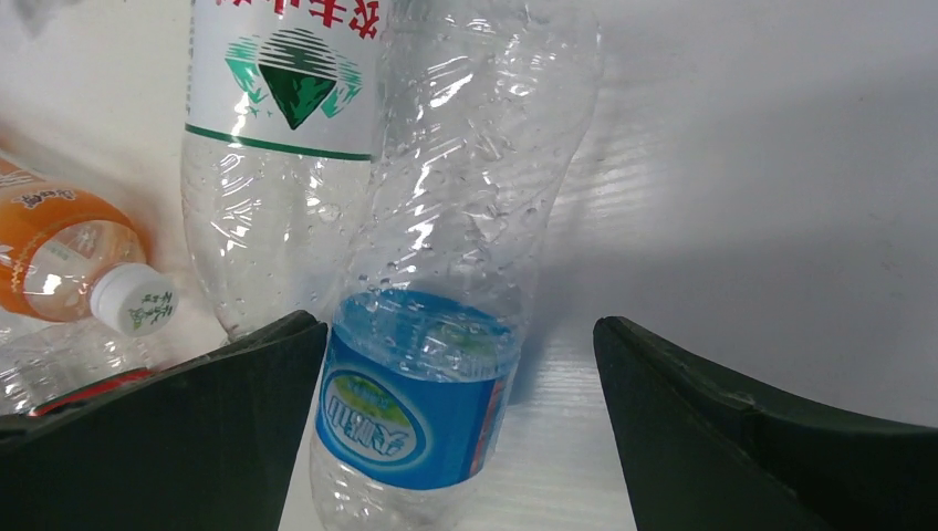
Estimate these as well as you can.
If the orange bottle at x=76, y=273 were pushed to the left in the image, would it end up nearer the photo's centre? No.
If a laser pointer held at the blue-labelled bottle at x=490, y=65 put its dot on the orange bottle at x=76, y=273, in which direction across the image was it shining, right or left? Left.
